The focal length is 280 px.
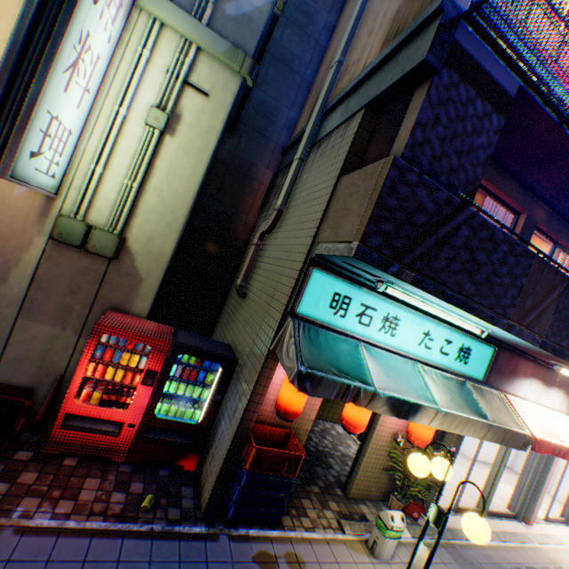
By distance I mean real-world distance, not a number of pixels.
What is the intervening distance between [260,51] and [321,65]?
8.82 ft

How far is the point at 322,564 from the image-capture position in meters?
4.18

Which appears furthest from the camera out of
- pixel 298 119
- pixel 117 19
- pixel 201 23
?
pixel 298 119

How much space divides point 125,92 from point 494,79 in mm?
5461

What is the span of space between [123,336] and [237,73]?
4932 mm

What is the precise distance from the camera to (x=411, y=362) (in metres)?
4.97

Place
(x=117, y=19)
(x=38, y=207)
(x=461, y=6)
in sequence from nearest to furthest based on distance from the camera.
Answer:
(x=461, y=6)
(x=117, y=19)
(x=38, y=207)

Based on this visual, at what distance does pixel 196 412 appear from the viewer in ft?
16.3

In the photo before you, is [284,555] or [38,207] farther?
[38,207]

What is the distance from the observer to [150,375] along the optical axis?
4492 mm

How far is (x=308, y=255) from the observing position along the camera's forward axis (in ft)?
14.0

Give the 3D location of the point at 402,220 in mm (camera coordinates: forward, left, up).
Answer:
(3332, -1380, 745)

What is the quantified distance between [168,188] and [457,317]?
532cm

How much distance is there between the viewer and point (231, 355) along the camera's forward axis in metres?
5.12

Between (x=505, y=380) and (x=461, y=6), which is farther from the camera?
(x=505, y=380)

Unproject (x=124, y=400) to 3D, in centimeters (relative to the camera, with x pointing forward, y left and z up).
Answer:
(456, 256, -186)

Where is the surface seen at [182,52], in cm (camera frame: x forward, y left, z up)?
(490, 175, 400)

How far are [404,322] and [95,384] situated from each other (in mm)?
5207

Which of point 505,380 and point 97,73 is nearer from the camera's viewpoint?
point 97,73

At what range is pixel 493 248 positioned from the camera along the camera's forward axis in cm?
389

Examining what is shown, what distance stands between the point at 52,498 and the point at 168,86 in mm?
6333

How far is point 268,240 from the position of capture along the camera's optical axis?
6434mm

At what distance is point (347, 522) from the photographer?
5160mm
